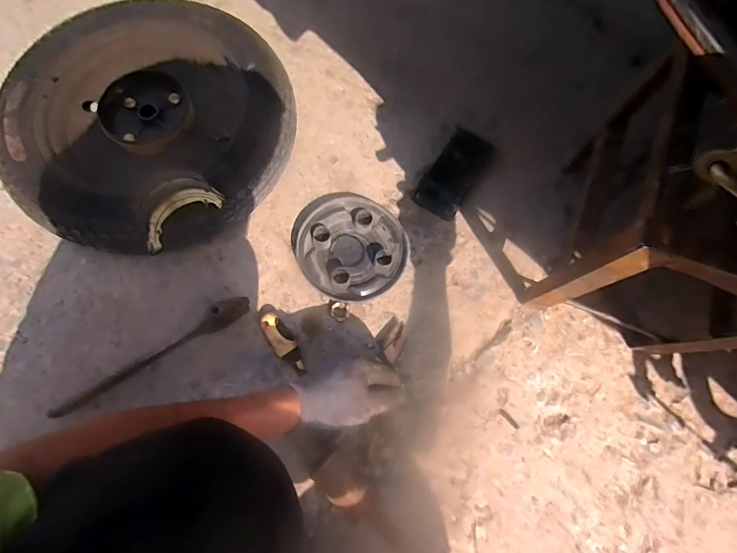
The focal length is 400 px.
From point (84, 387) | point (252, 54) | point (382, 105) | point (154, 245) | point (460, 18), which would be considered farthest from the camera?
point (460, 18)

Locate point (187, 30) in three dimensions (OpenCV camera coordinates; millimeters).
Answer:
(-310, -422, 673)

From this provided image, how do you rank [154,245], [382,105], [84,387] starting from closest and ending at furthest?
[154,245] < [84,387] < [382,105]

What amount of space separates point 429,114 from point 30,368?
2.404 feet

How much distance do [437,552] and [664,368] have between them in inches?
16.51

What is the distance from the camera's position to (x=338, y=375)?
0.445m

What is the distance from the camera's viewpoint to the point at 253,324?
0.586m

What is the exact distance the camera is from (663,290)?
0.595 m

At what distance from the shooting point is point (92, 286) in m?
0.581

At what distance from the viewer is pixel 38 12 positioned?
2.487 ft

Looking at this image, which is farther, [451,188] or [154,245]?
[451,188]

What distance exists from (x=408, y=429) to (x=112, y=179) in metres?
0.563

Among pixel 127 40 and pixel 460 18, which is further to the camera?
pixel 460 18

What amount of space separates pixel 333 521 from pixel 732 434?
22.88 inches

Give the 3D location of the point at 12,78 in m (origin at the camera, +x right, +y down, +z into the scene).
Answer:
(-0.544, -0.303, 0.597)

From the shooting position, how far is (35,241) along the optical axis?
61.2cm

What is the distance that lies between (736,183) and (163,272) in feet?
2.127

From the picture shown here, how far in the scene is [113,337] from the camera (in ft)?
1.920

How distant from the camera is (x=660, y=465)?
560 mm

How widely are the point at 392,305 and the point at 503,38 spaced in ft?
1.900

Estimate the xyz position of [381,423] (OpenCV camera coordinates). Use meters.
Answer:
(0.018, 0.206, 0.560)

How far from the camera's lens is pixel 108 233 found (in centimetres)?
55.7

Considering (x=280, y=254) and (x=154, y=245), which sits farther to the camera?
(x=280, y=254)
